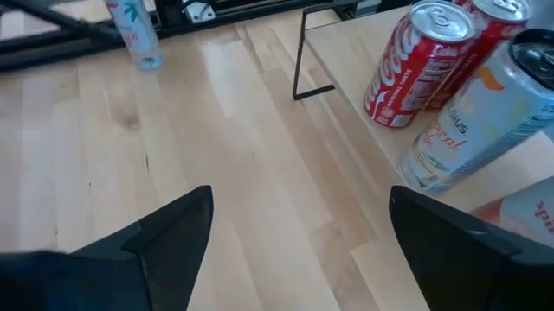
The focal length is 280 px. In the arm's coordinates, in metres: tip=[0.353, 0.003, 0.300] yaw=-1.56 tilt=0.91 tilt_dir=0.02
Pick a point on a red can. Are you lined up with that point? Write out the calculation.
Red can: at (500, 15)
Going straight down, the gripper lands at: (286, 291)
Gap right in the image ≈ 0.183 m
Gap up in the image ≈ 0.188 m
Image right, in the arm's axes = (cos(yaw), sin(yaw)) = (cos(-1.56), sin(-1.56)) = (0.011, -1.000)
Image up, in the arm's axes = (-sin(yaw), cos(yaw)) = (1.000, 0.011)
Move = gap right · image right + gap up · image up = 0.183 · (0.011, -1.000) + 0.188 · (1.000, 0.011) = (0.190, -0.181) m
Target = tip + move = (0.353, 0.003) + (0.190, -0.181) = (0.543, -0.178) m
Length of the move = √(0.190² + (-0.181)²) = 0.262 m
Lined up (within 0.02 m)? 0.262 ≥ 0.02, so no
